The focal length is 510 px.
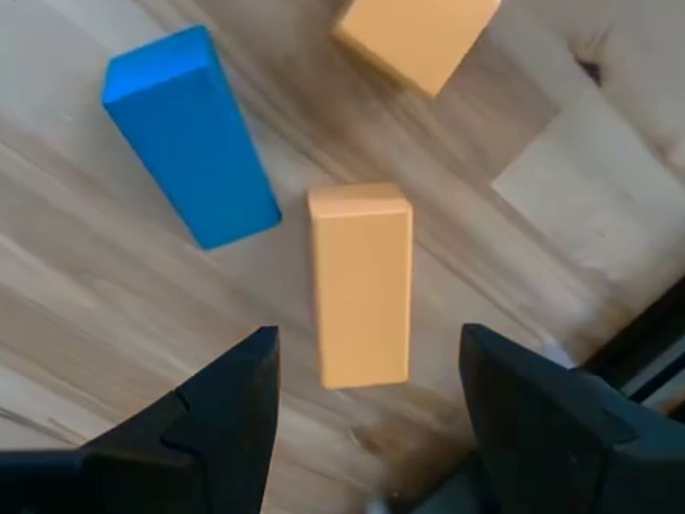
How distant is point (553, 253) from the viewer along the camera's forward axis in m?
0.189

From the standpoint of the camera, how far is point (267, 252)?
181 mm

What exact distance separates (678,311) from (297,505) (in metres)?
0.180

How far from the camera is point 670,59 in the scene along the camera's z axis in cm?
16.7

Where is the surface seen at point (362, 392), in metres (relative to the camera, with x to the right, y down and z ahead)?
(0.008, 0.057, 0.211)

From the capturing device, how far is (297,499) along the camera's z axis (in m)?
0.232

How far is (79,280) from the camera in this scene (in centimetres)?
17.7

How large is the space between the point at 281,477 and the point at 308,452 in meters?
0.019

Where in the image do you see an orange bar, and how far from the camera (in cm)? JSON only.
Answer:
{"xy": [359, 283], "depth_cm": 14.9}

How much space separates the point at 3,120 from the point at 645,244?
226mm

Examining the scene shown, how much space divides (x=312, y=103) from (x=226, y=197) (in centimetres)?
4.2

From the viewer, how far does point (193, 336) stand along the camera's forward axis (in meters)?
0.191

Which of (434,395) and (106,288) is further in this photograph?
(434,395)

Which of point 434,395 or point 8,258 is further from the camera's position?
point 434,395

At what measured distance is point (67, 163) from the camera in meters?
0.161

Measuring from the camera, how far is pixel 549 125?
6.68 inches

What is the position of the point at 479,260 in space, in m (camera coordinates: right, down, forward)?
(0.050, 0.001, 0.189)

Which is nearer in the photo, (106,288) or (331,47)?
(331,47)
